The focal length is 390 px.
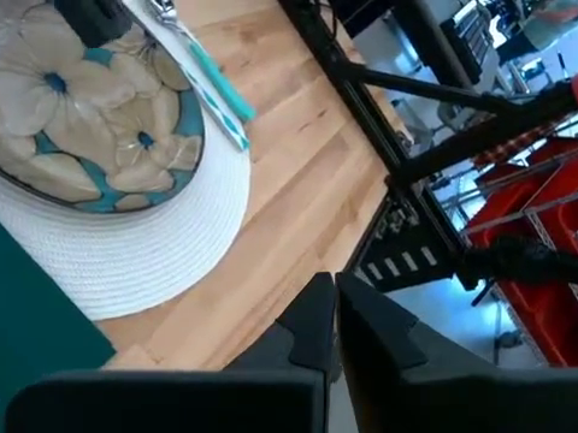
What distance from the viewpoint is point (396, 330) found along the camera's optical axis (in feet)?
0.226

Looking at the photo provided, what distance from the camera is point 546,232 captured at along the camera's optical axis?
183.4 cm

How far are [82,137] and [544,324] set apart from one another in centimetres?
238.4

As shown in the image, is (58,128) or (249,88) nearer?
(58,128)

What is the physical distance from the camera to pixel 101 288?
1.016 ft

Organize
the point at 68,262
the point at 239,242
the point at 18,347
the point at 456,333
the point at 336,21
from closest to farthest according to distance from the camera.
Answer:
the point at 18,347, the point at 68,262, the point at 239,242, the point at 336,21, the point at 456,333

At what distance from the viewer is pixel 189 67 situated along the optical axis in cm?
45.6

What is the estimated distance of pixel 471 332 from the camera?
9.203 feet

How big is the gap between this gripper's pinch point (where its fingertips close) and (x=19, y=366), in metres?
0.248

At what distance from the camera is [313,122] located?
61.4 centimetres

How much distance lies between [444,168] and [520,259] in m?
0.240

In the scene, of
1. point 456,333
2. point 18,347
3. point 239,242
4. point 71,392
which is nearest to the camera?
point 71,392

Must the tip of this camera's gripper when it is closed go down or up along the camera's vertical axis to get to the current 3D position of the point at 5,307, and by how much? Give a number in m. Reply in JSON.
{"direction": "down", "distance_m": 0.040}

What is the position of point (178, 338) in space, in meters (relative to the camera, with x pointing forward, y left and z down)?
(0.343, 0.097, 0.107)

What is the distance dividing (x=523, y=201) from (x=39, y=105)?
7.423ft

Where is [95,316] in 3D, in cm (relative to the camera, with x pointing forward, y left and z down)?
(30.0, 14.8, 7.7)

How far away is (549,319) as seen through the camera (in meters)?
2.056

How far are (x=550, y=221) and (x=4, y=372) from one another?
212.5cm

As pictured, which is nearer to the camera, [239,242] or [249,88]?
[239,242]

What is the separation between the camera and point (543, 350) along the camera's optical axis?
2.072 meters

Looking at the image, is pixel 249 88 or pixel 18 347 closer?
pixel 18 347

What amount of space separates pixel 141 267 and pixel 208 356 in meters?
0.102

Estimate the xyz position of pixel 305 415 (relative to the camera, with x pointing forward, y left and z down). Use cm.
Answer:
(3.4, -0.1, 1.8)

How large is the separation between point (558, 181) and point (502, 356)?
1.747 metres

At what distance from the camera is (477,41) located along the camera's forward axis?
1048 mm

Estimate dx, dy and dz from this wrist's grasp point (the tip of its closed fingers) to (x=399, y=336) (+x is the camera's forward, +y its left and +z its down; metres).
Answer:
(-0.043, -0.006, 0.001)

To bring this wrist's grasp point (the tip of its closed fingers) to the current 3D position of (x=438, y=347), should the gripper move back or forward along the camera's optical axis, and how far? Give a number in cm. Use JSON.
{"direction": "back", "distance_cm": 4.7}
